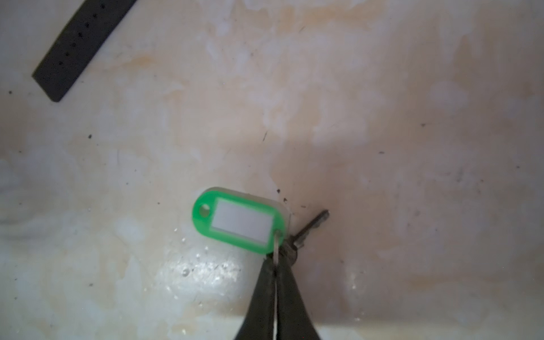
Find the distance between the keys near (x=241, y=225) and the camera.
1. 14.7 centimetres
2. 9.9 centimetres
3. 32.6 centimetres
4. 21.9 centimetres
2
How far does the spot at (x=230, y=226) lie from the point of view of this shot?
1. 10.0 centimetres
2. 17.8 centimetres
1
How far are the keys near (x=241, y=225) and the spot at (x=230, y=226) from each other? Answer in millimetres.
6 millimetres
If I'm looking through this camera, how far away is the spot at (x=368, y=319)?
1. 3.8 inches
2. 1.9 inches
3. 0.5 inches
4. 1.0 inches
1
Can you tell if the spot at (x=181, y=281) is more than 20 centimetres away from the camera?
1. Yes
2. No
2
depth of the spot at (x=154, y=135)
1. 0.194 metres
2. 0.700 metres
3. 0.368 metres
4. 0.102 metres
4
